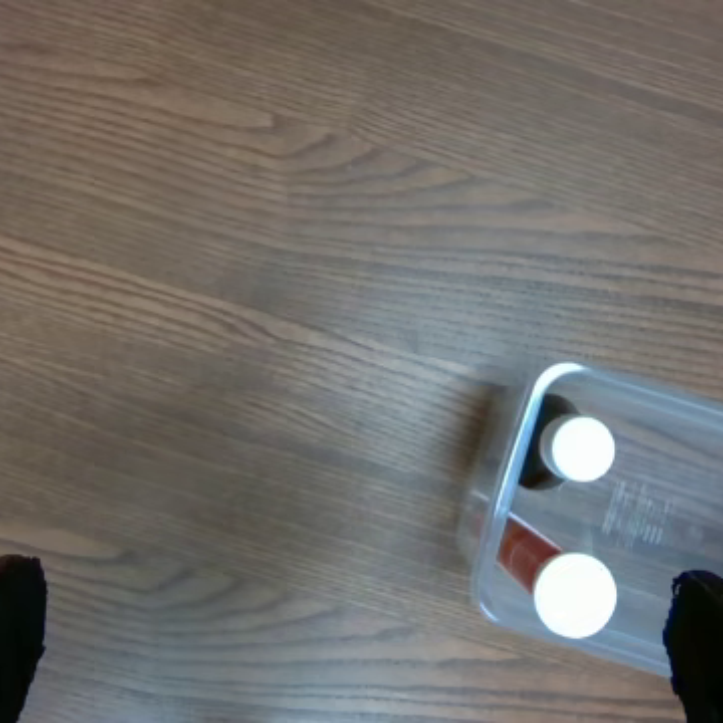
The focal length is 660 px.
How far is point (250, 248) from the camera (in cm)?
40.5
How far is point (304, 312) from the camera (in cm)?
40.5
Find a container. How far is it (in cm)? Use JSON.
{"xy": [665, 519], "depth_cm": 41.4}
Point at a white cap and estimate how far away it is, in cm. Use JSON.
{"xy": [577, 593], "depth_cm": 26.5}
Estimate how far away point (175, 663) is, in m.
0.39
